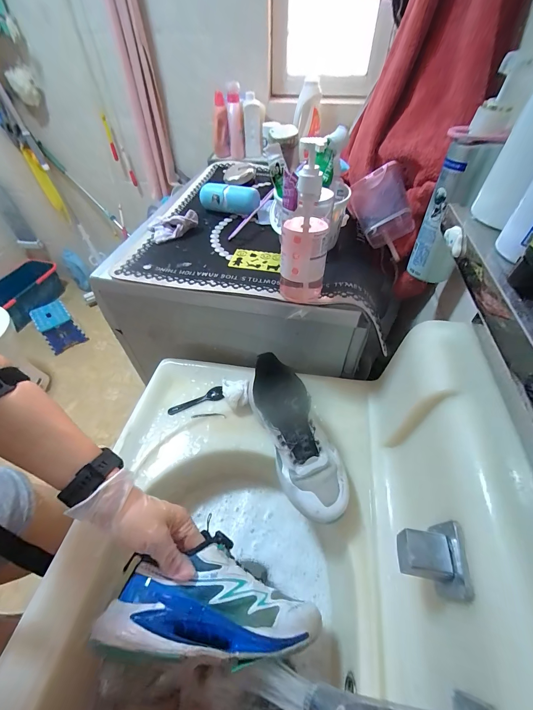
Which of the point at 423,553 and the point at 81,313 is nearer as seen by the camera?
the point at 423,553

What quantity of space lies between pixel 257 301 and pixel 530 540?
0.44 m

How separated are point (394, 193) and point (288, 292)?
0.29 metres

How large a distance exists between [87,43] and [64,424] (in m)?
1.81

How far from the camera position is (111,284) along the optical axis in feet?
1.72

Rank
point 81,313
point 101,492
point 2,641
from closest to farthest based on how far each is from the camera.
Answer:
point 101,492 < point 2,641 < point 81,313

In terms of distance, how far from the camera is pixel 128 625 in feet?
0.90

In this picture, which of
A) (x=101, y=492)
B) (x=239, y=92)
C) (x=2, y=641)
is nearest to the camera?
(x=101, y=492)

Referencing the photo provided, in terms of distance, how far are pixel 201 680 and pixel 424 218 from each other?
69.5cm

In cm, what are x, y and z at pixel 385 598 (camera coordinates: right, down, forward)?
(15.6, 31.8, 37.7)

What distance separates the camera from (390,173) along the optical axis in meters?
0.52

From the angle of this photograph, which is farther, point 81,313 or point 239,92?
point 81,313

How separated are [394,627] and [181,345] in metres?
0.55

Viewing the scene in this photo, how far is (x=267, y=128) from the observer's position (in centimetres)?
129.5

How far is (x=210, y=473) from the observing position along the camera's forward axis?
20.68 inches

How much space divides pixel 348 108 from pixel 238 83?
1.828 ft

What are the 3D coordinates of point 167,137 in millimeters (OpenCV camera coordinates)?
(-521, -1146, 1520)

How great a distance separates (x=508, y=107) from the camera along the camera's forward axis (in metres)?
0.32

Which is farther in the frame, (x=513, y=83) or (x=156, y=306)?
(x=156, y=306)

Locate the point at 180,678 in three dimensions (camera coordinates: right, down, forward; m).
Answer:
(-0.109, 0.412, 0.367)

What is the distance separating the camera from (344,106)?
142.9cm

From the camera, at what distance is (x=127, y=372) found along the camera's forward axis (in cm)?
161.0

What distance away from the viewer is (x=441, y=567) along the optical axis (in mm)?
259
